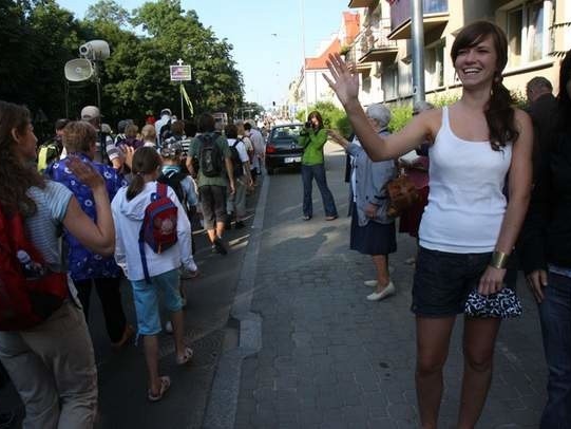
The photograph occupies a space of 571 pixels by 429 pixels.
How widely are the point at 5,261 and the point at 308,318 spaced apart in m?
3.26

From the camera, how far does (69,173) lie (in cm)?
386

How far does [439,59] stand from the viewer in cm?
2002

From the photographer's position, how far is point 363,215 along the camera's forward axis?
5.19m

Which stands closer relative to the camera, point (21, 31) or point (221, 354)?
point (221, 354)

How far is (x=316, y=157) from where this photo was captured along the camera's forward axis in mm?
9375

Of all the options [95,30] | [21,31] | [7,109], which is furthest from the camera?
[95,30]

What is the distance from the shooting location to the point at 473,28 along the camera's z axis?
228cm

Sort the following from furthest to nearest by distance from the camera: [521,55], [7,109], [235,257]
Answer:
[521,55], [235,257], [7,109]

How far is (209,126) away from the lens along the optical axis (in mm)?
7539

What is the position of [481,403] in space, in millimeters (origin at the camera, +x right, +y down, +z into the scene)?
(962, 923, 2698)

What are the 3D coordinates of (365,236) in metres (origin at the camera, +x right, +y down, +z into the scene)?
(0.76, 0.21, 5.20)

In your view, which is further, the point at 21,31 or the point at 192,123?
the point at 21,31

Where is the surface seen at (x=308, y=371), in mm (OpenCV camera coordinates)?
(164, 1112, 3876)

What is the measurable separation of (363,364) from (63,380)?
7.29 ft

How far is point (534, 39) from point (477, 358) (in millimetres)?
12764

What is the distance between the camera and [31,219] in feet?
6.98

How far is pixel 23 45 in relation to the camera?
22817 millimetres

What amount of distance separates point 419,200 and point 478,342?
249 centimetres

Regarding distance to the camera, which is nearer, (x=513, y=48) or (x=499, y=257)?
(x=499, y=257)

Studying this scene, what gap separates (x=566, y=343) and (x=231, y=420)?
195 cm

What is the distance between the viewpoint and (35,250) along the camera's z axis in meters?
2.12

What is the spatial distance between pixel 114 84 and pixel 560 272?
44319 millimetres
